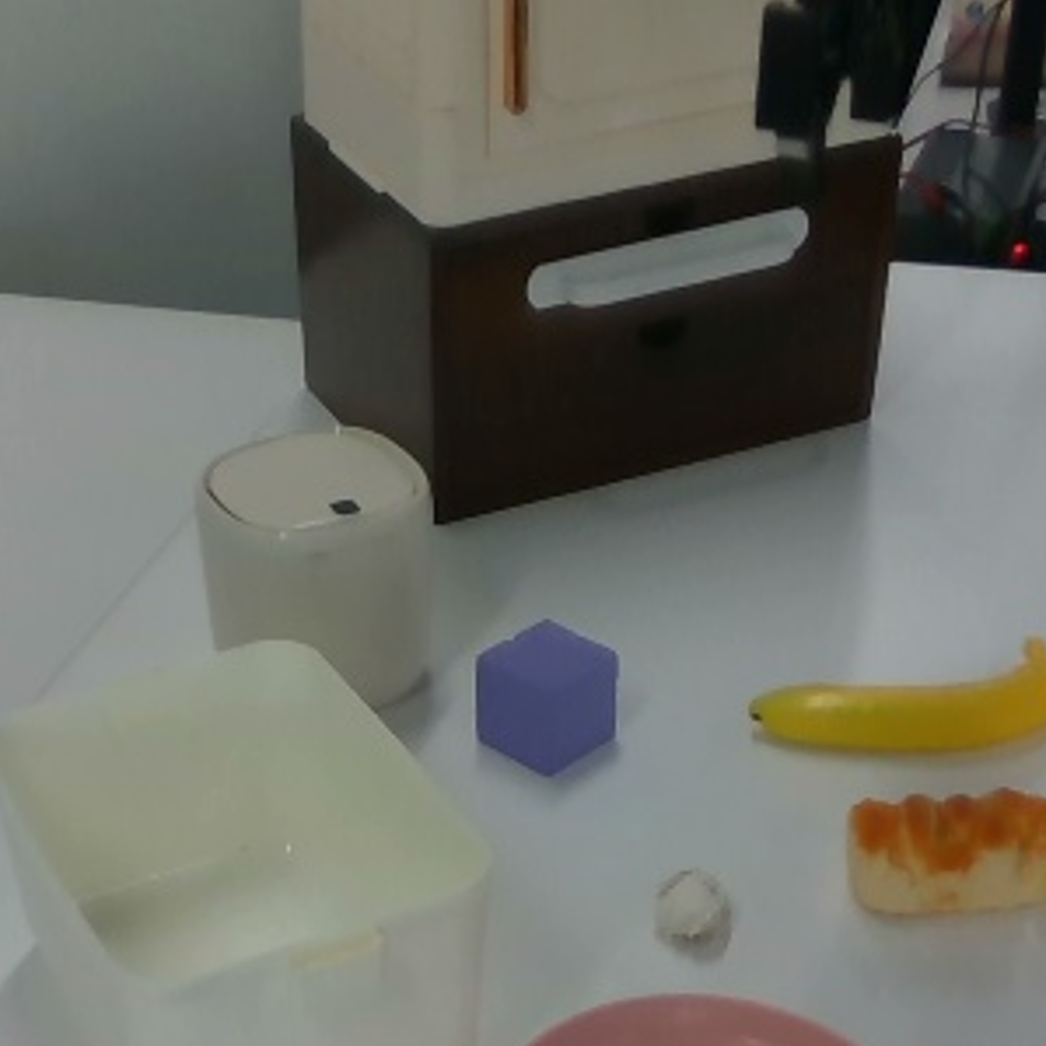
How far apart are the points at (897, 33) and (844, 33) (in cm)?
7.8
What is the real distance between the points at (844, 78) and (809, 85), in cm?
3.3
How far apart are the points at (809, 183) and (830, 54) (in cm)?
6.0
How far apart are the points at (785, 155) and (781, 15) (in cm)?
7.4
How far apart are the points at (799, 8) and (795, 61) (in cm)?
2.3
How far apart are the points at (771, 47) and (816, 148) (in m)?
0.06
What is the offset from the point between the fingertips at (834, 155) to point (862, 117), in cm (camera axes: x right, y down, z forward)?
2.1, -2.8, 2.6
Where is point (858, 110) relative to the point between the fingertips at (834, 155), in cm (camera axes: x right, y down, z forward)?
1.9, -3.1, 2.4
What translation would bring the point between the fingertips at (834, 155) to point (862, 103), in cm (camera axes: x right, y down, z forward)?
2.0, -3.4, 2.1
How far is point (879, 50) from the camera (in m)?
1.09
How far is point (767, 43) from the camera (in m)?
1.00
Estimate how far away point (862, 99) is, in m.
1.11
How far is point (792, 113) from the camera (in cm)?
101.4
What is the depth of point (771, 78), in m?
1.00
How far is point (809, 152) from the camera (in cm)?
103.9
